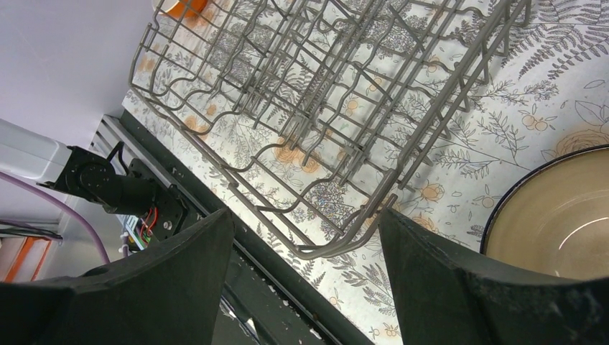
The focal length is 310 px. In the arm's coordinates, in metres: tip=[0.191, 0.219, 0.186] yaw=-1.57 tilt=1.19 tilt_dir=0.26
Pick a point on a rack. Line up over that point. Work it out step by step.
Rack: pixel (273, 59)
Spot straight below the gripper: (411, 233)
Gap right in the picture: about -0.170 m
Gap up in the picture: about 0.247 m
Picture right, in the arm's axes = (cos(yaw), sin(yaw)) = (cos(-1.57), sin(-1.57)) = (0.001, -1.000)
Picture up, in the arm's axes = (-sin(yaw), cos(yaw)) = (1.000, 0.001)
Move = gap right * picture right + gap up * picture up = -0.170 * (0.001, -1.000) + 0.247 * (1.000, 0.001) = (0.247, 0.170) m
Goal = tip + move = (0.191, 0.219) + (0.247, 0.170) = (0.438, 0.389) m
Length of the move = sqrt(0.247^2 + 0.170^2) = 0.300 m
Lined up before moving (within 0.02 m)? 0.300 >= 0.02, so no
